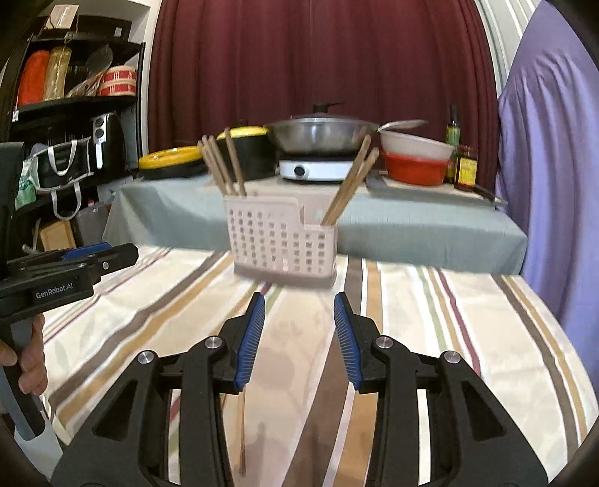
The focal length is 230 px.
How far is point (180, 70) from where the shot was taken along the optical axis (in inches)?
34.77

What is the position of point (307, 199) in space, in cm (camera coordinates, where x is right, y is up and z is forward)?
(1.2, 7.0, 37.6)

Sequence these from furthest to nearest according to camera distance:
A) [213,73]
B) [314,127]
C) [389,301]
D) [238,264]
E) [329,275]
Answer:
1. [213,73]
2. [314,127]
3. [238,264]
4. [329,275]
5. [389,301]

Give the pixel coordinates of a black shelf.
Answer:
(75,112)

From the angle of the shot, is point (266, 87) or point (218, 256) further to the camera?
point (266, 87)

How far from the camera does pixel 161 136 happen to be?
3.392 ft

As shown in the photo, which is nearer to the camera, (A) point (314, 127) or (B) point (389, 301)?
(B) point (389, 301)

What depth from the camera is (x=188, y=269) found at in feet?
1.430

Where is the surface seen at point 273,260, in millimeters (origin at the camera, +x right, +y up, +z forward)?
(-44, -31, 378)

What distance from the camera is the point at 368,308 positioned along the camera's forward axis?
32.0cm

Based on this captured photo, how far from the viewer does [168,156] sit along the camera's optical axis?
0.716m

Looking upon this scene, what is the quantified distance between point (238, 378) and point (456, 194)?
2.050ft

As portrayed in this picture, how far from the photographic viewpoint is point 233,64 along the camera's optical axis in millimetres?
873

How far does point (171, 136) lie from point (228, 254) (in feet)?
3.337

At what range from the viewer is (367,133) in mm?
522

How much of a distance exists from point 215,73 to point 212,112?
216 millimetres

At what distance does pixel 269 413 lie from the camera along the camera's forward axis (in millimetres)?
173

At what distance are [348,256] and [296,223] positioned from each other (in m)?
0.198
